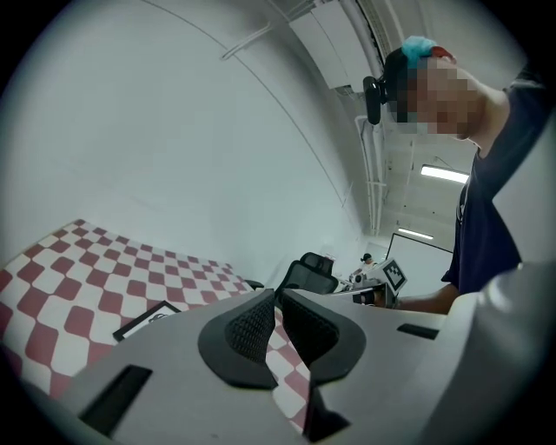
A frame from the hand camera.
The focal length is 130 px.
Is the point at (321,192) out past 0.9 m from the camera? Yes.
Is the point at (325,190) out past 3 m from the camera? No.
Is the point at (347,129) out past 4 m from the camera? No.
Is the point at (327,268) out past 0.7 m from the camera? Yes.
